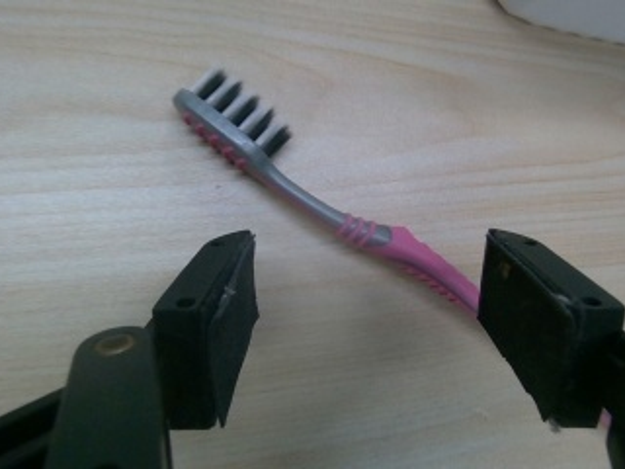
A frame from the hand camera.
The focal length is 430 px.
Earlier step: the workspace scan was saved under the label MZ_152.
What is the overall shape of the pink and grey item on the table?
Long, thin and slightly curved
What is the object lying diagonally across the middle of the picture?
A toothbrush
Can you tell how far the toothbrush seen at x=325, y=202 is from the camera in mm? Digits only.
130
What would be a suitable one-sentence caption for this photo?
A pink and grey toothbrush lies on a pale wood-grain surface between the black jaws of a gripper.
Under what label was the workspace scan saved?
The workspace scan was saved under the label MZ_152.
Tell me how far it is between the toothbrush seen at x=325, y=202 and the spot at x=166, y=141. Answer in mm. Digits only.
49
